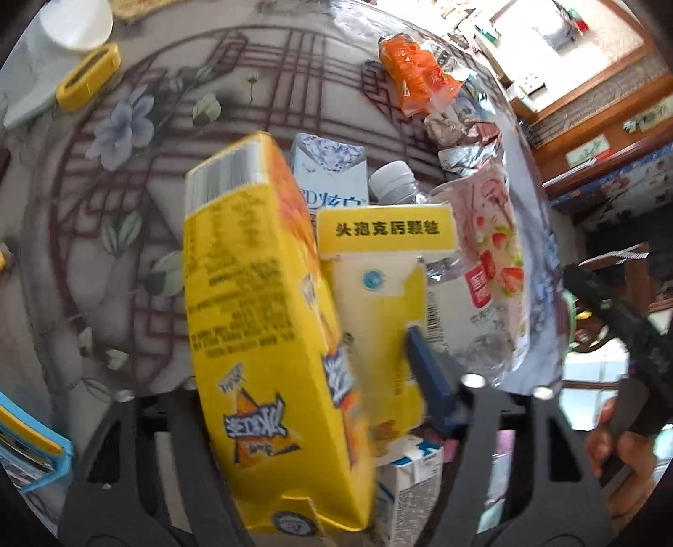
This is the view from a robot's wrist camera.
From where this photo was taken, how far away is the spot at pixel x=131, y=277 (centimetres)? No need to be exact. 13 cm.
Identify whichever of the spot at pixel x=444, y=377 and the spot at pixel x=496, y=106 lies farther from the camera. The spot at pixel x=496, y=106.
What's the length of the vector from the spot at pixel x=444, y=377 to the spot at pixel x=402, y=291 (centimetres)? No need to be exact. 5 cm.
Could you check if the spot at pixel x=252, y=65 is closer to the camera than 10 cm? Nope.
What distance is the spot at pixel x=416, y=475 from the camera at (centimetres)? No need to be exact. 11 cm.
